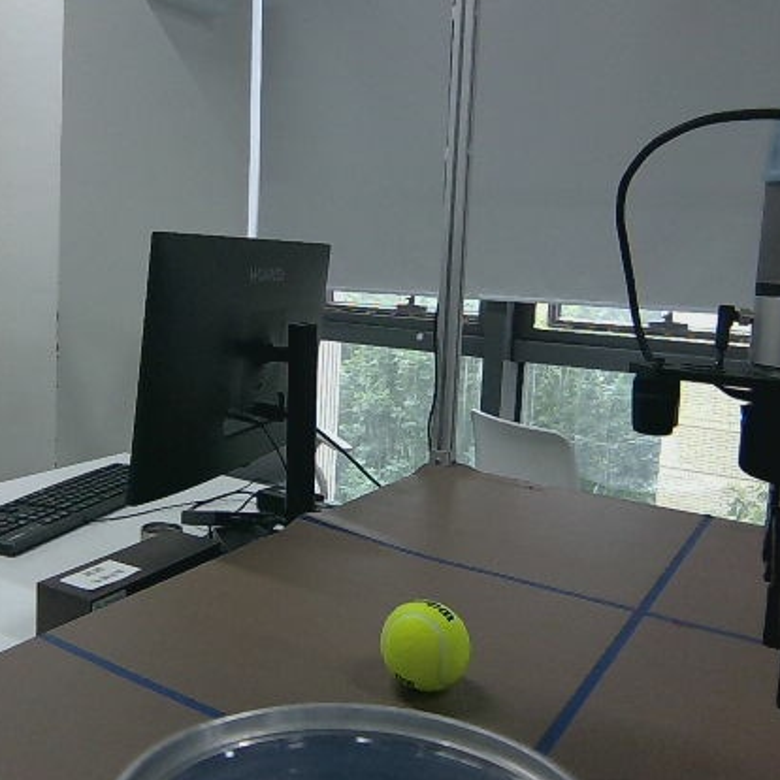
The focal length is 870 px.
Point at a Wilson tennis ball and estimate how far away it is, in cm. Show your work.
Position in the image: (424, 633)
Edge pixels: (381, 645), (470, 645)
Apparent span = 470 - 381 = 89 px
Actual span ≈ 6.7 cm
Distance = focal length * actual span / apparent span = 870 * 6.7 / 89 = 65.5 cm
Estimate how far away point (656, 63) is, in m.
2.332
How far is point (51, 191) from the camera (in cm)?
232.0
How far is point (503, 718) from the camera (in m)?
0.642
